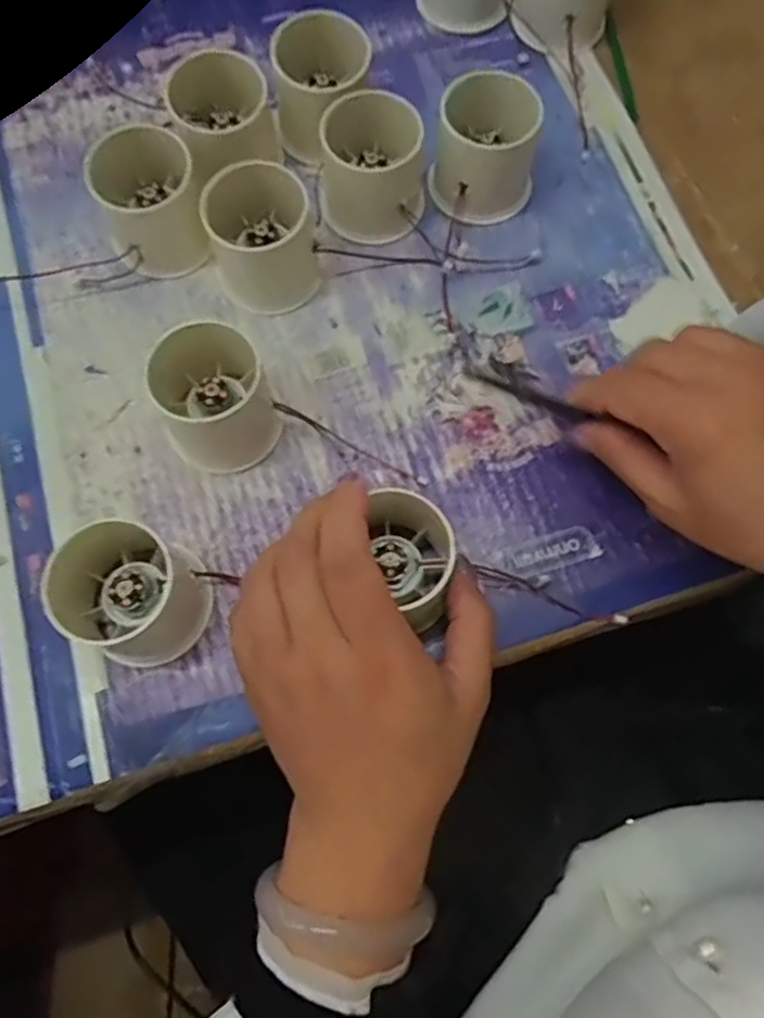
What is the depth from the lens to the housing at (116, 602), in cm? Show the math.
Edge pixels: (40, 593), (213, 593)
Actual size parallel to the image plane ≈ 7.4 cm
Size in the image = 213 - 40 = 173 px
Focal length ≈ 680 px
Depth = focal length * actual size / size in the image = 680 * 7.4 / 173 = 29.1 cm
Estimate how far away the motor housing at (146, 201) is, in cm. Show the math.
Edge pixels: (130, 124), (164, 278)
Actual size parallel to the image plane ≈ 8.2 cm
Size in the image = sqrt((164 - 130)^2 + (278 - 124)^2) = 158 px
Depth = focal length * actual size / size in the image = 680 * 8.2 / 158 = 35.3 cm
